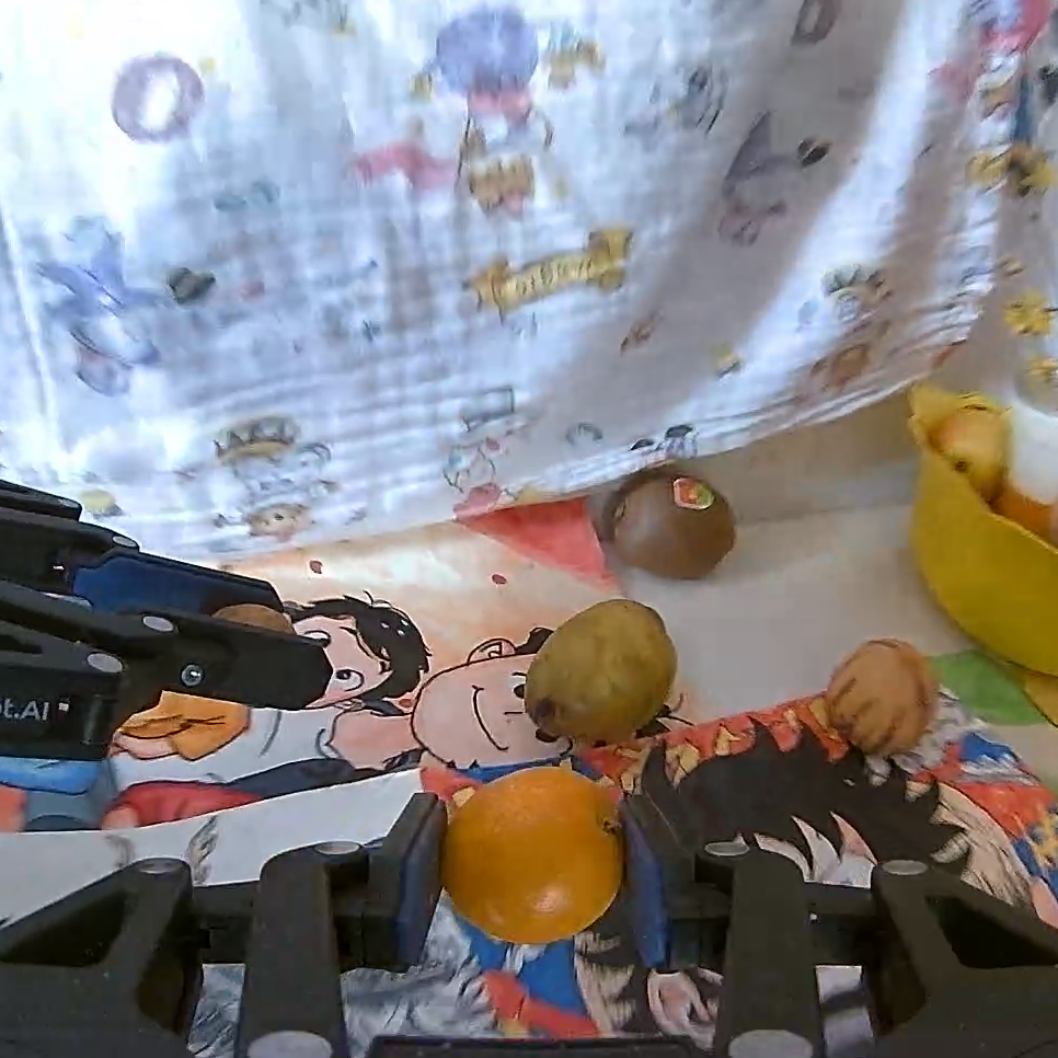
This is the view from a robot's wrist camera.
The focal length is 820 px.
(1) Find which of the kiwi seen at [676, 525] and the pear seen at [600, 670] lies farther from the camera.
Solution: the kiwi
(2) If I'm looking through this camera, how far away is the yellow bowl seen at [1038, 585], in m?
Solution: 0.346 meters
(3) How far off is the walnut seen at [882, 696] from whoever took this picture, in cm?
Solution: 33.1 centimeters
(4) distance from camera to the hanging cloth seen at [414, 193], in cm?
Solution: 27.7 centimeters
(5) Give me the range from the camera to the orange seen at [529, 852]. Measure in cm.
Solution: 12.4 centimeters
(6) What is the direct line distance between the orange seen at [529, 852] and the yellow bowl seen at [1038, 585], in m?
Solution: 0.337 meters
